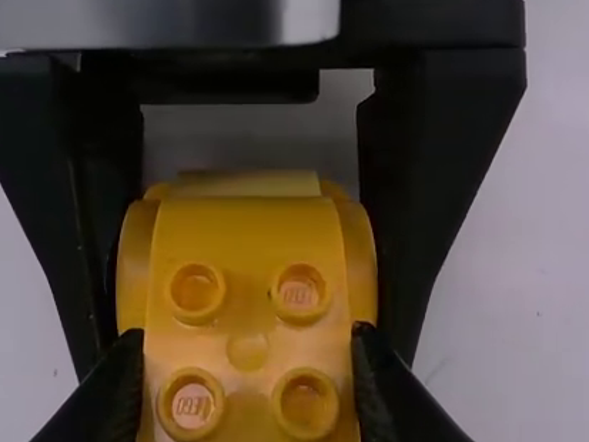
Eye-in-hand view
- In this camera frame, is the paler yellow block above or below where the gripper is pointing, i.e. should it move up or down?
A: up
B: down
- A
